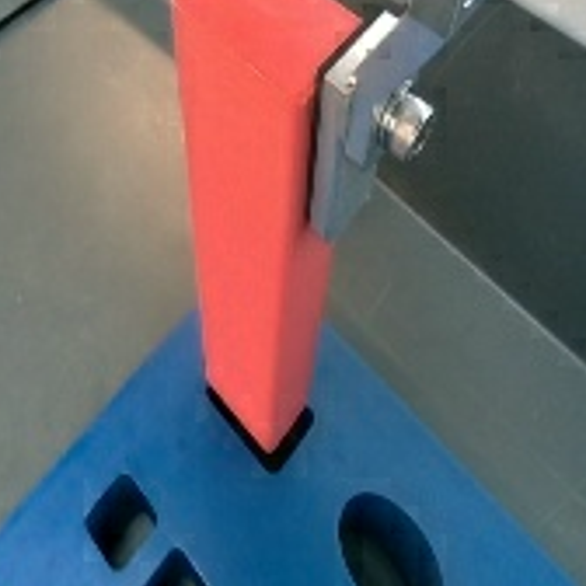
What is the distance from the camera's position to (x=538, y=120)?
282 millimetres

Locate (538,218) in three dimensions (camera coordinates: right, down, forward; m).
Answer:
(0.132, -0.031, 0.304)

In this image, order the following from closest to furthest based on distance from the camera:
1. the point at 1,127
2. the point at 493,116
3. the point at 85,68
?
the point at 493,116 → the point at 1,127 → the point at 85,68

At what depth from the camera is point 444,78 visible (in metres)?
0.304

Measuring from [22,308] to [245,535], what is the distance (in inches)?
6.87

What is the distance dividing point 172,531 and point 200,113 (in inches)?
5.51

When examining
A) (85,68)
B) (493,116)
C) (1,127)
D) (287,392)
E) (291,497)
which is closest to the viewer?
(287,392)

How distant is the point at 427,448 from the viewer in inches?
9.52

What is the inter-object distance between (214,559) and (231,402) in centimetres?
4.6

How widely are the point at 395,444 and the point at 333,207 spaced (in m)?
0.136

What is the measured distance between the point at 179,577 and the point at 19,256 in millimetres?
176

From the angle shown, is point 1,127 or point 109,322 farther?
point 1,127

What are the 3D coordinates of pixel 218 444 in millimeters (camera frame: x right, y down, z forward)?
(-32, 49, 234)

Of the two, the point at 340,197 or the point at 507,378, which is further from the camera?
the point at 507,378

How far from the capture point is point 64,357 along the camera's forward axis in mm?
295

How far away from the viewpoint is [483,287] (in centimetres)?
33.7

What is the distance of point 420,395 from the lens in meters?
0.306

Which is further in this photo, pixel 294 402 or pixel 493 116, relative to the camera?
pixel 493 116

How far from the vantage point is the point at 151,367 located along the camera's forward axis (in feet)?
0.806

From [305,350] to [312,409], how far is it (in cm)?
5.8

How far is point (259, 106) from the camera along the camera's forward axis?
0.113 m

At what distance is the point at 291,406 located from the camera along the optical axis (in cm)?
21.5

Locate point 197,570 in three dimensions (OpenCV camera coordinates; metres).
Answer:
(-0.038, 0.081, 0.214)
